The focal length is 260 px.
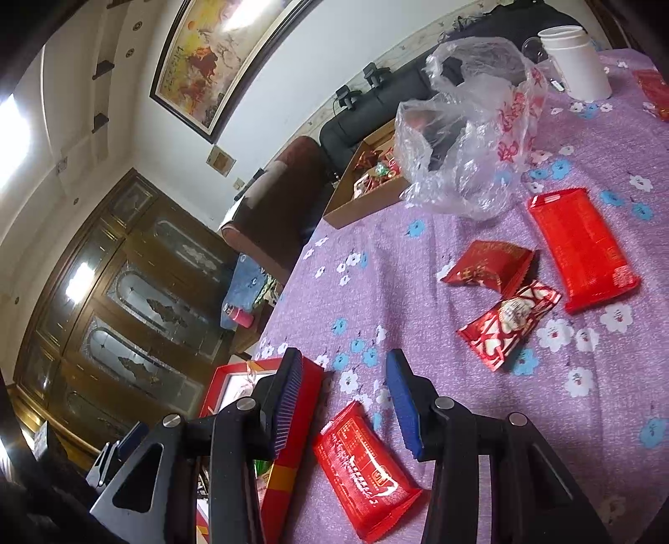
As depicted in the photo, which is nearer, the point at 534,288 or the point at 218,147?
the point at 534,288

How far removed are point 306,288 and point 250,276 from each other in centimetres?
207.0

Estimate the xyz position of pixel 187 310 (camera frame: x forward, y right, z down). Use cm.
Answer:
(274.2, -187.3, 27.2)

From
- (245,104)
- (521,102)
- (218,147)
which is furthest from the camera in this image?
(218,147)

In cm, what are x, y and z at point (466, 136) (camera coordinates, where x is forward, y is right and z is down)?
(23.1, 14.4, -17.4)

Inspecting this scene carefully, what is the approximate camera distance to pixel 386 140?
52.9cm

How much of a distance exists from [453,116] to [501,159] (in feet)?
0.321

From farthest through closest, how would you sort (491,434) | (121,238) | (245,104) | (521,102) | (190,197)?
(190,197) → (121,238) → (245,104) → (521,102) → (491,434)

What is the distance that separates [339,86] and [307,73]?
0.787ft

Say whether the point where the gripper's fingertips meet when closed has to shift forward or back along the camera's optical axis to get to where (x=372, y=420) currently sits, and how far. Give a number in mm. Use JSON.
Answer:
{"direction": "forward", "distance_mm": 58}

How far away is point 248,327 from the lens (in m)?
1.418

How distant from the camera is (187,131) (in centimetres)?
186.5

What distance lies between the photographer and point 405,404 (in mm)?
84

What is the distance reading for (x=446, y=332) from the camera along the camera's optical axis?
186mm

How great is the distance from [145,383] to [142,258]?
1.481 metres

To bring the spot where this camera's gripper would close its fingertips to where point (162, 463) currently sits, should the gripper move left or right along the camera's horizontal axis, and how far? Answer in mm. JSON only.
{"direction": "left", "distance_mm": 50}

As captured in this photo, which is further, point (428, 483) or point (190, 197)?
point (190, 197)

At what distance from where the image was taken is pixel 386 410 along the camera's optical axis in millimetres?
183

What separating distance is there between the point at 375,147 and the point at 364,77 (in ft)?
3.381

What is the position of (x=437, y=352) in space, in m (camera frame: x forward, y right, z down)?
(0.183, 0.075, 0.049)

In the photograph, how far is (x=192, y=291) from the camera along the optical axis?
9.305 feet

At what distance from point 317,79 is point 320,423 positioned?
185.4 centimetres

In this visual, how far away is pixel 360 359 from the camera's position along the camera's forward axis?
24.0 cm

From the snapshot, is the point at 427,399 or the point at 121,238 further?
the point at 121,238

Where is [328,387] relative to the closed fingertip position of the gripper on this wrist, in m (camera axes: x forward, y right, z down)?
(0.119, -0.014, 0.064)

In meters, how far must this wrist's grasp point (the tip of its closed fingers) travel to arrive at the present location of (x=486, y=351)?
0.093

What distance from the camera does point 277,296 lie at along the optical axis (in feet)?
5.465
